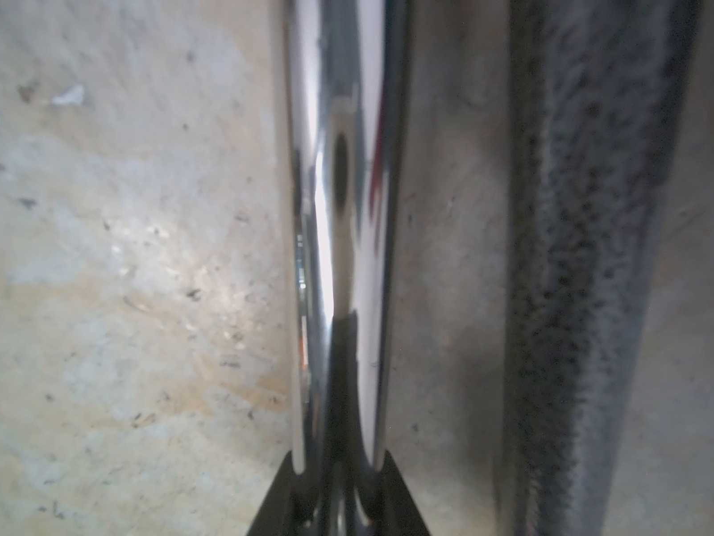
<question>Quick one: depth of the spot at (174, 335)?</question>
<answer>0.078m or so.</answer>
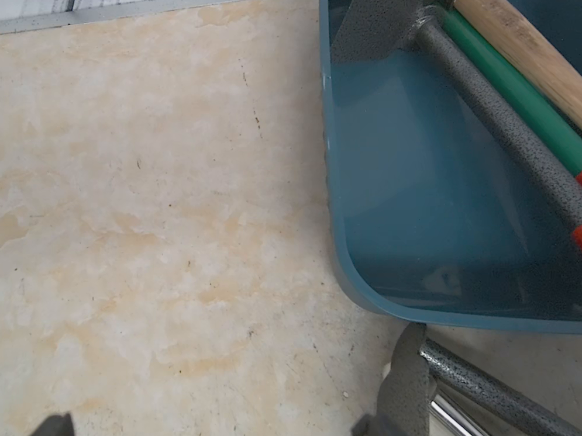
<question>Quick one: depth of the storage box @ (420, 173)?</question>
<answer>0.391m or so.</answer>
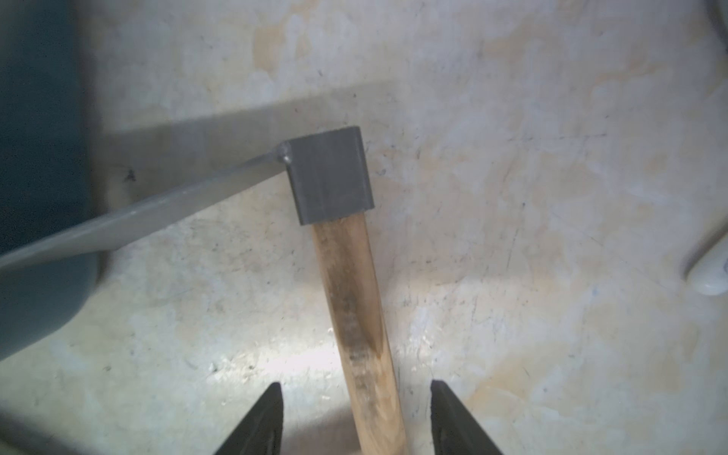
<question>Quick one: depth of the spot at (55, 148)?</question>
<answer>0.104m or so.</answer>
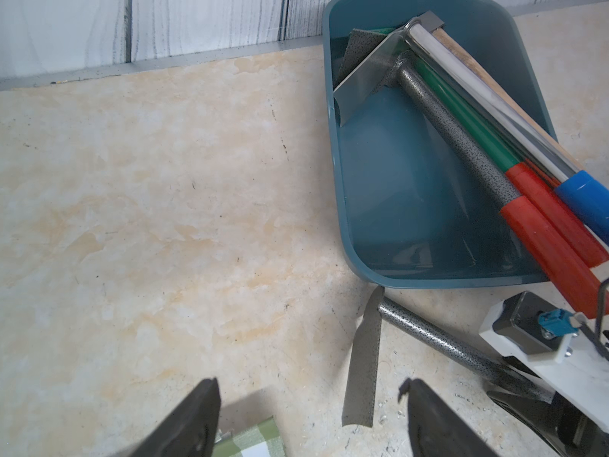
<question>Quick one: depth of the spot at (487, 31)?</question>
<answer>0.339m or so.</answer>
